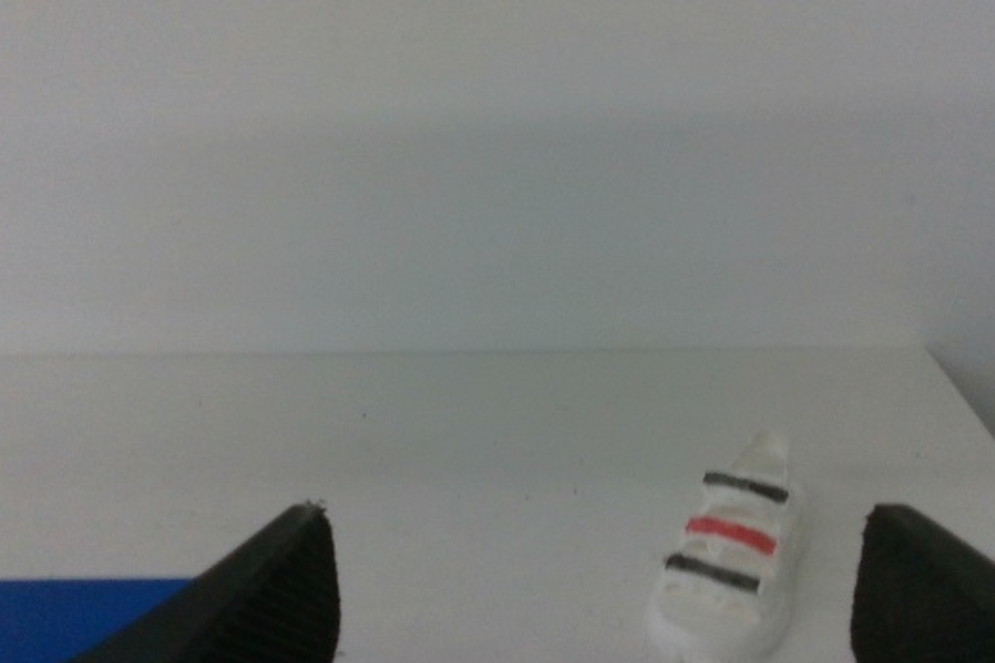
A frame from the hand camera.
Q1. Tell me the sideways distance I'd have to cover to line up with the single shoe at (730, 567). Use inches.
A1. Just about 2.7 in right.

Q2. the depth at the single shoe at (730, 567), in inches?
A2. That's 14.0 in.

